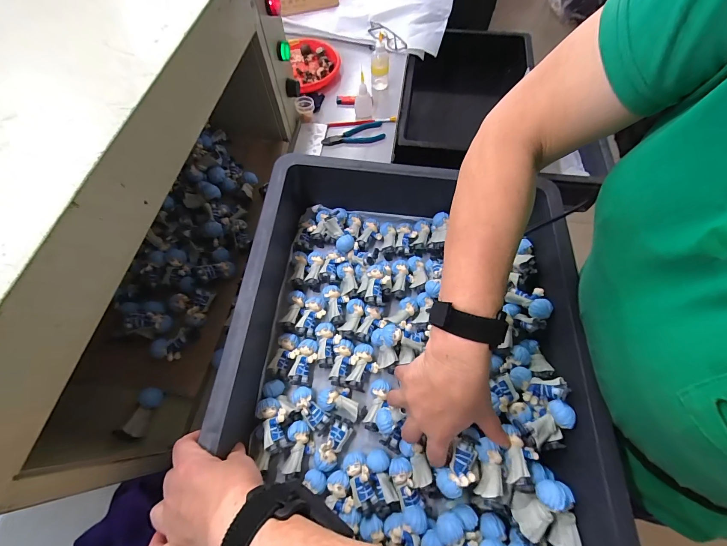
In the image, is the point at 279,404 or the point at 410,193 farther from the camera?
the point at 410,193

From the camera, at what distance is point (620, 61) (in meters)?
0.196

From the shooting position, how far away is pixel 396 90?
721mm

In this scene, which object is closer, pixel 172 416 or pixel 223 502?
pixel 223 502

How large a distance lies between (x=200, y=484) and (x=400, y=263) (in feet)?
1.147

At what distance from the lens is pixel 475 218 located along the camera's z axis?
0.874 ft

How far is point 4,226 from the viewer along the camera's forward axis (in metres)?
0.214

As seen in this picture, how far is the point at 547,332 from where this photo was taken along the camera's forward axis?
0.391 m

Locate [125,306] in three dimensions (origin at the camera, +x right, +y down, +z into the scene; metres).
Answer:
(-0.353, 0.050, 0.456)

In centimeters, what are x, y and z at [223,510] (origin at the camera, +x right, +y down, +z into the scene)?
(-9.5, 16.0, 20.8)

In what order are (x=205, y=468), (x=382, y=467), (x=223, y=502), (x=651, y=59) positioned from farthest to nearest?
(x=382, y=467) > (x=205, y=468) > (x=223, y=502) > (x=651, y=59)

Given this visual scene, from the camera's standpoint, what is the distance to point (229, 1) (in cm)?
39.3

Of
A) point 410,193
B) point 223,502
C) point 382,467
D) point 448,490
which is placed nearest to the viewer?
point 223,502

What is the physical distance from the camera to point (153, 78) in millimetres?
289

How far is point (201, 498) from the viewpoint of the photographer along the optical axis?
228mm

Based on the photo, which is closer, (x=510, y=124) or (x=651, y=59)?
(x=651, y=59)

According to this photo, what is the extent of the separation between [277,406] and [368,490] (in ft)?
0.466

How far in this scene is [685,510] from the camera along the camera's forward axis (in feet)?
1.049

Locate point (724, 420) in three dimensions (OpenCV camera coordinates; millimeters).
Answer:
(176, 71, 150)

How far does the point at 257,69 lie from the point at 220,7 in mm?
126

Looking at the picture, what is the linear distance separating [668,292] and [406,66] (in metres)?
0.806

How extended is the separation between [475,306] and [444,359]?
0.054m
